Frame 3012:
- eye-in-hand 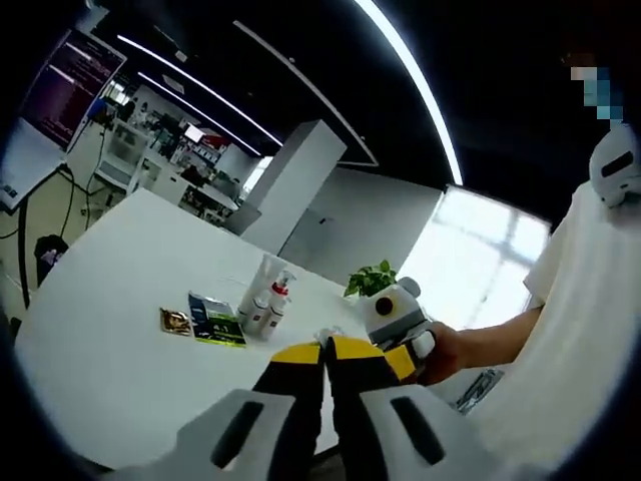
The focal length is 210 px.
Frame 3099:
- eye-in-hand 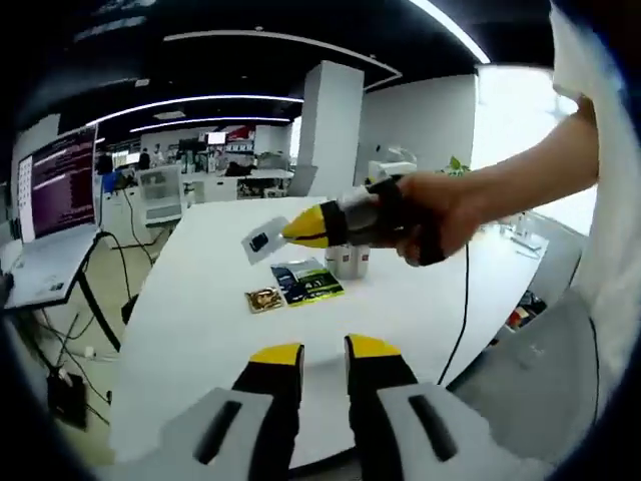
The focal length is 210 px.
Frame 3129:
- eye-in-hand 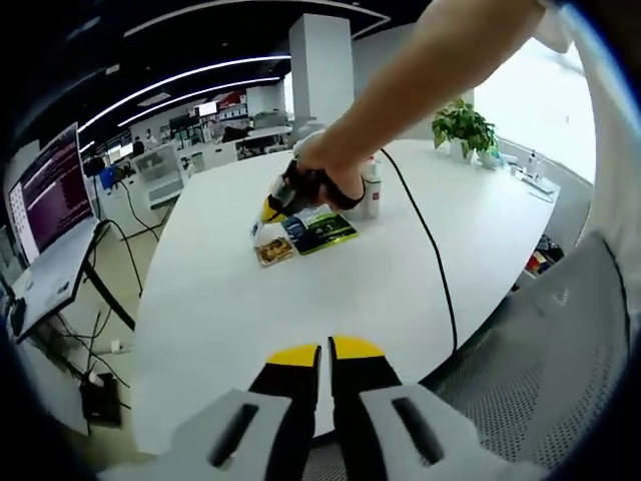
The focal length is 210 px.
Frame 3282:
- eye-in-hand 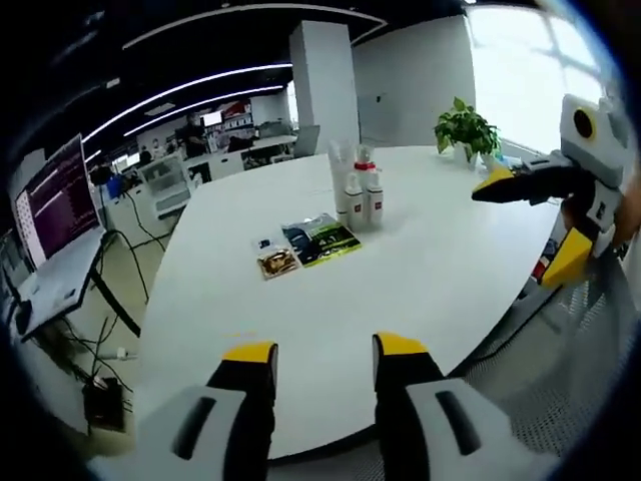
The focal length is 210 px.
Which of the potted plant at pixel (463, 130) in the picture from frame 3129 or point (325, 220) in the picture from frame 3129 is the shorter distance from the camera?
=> Point (325, 220) in the picture from frame 3129
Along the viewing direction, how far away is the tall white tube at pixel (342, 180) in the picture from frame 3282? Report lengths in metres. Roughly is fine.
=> 0.4 m
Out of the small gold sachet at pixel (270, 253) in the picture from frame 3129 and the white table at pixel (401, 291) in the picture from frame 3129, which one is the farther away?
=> The small gold sachet
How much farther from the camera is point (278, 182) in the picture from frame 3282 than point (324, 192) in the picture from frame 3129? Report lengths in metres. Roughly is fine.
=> 0.5 m
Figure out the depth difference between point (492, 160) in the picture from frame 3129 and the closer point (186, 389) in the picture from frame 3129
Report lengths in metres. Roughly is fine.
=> 0.7 m
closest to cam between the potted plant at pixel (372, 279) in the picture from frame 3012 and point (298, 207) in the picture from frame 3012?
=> The potted plant at pixel (372, 279) in the picture from frame 3012
